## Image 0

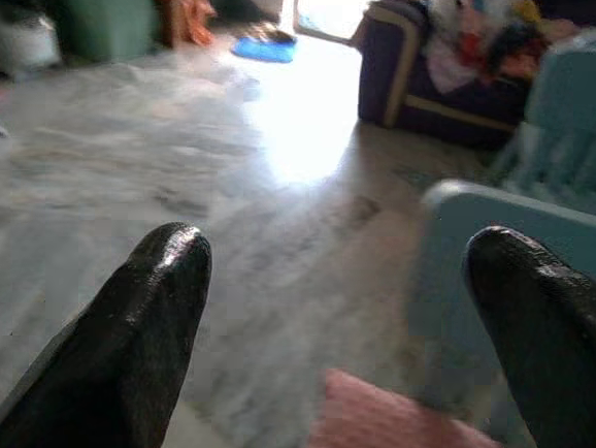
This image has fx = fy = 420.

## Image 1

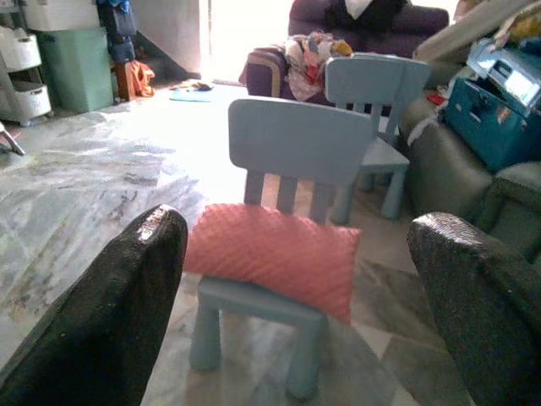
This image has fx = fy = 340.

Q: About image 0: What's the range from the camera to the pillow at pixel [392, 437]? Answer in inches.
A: 18.7 inches.
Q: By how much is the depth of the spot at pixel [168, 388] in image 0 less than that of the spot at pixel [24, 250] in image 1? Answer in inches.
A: 46.3 inches.
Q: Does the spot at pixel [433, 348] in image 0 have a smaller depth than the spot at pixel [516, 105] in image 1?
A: Yes.
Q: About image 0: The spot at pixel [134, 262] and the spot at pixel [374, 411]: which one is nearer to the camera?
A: The spot at pixel [134, 262].
